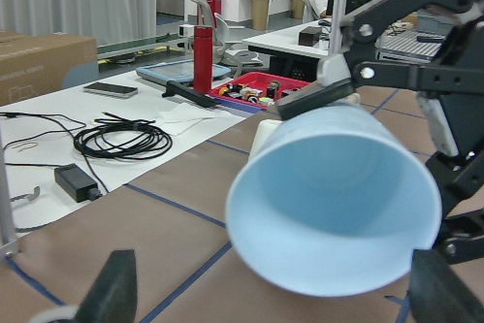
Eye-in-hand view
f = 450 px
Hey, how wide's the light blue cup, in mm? roughly 77 mm
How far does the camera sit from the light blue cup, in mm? roughly 231 mm
